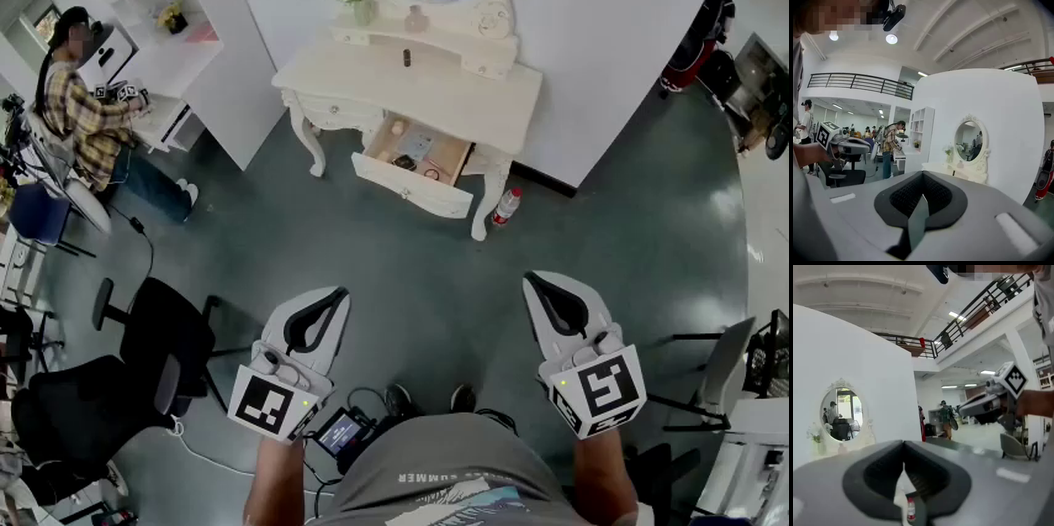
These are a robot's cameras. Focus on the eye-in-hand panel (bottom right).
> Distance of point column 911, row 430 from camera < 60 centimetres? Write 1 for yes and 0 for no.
0
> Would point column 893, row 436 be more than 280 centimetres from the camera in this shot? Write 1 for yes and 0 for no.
0
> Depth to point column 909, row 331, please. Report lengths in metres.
5.122 metres
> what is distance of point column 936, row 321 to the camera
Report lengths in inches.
186.6 inches
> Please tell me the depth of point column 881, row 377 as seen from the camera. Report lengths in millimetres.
1182 millimetres
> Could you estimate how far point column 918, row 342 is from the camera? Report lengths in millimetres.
3693 millimetres
